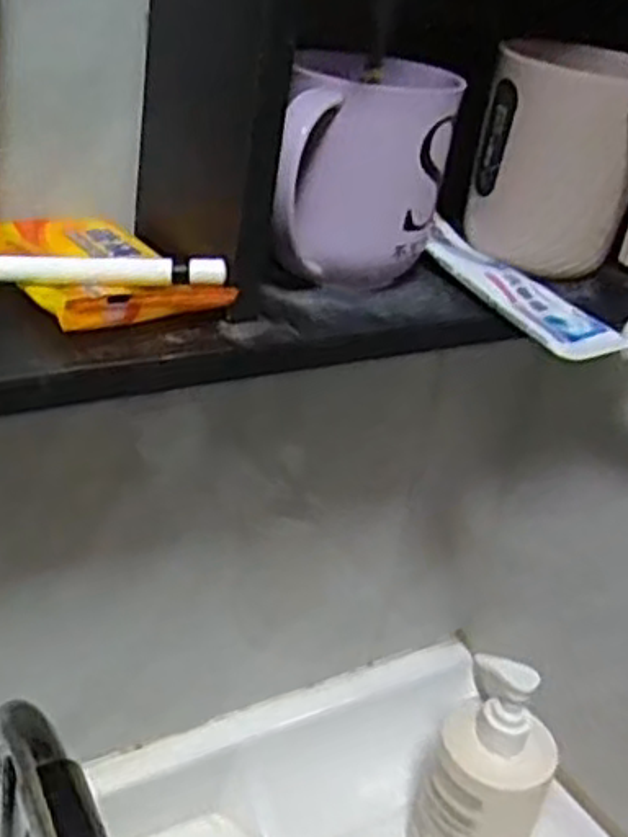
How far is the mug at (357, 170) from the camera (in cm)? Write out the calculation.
Opposite edges: (386, 58), (347, 288)
Physical span ~ 10.4 cm
Span in the image = sqrt((386 - 347)**2 + (288 - 58)**2) = 233 px
Focal length ~ 980 px
Distance from the camera = focal length * physical span / span in the image = 980 * 10.4 / 233 = 43.7 cm
